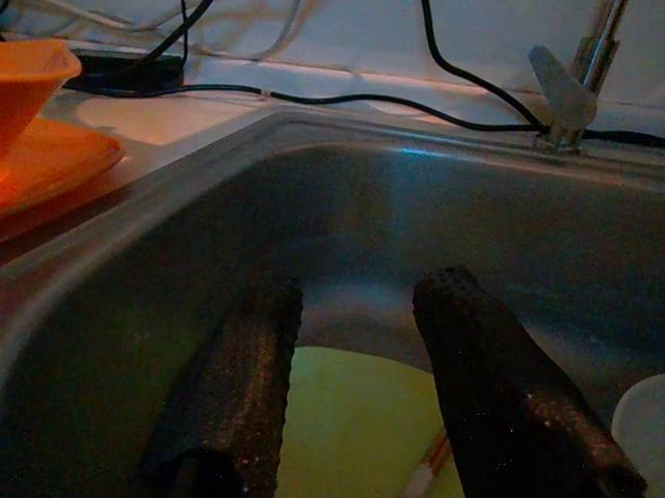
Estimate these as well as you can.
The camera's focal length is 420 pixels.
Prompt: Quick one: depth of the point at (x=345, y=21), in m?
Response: 0.409 metres

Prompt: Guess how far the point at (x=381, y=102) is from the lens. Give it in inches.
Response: 16.7 inches

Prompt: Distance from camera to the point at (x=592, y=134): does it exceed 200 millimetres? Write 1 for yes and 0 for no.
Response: 1

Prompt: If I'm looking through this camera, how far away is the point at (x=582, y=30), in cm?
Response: 34.7 centimetres

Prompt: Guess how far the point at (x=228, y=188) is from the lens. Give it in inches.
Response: 10.6 inches

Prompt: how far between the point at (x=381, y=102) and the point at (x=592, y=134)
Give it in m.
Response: 0.201 metres

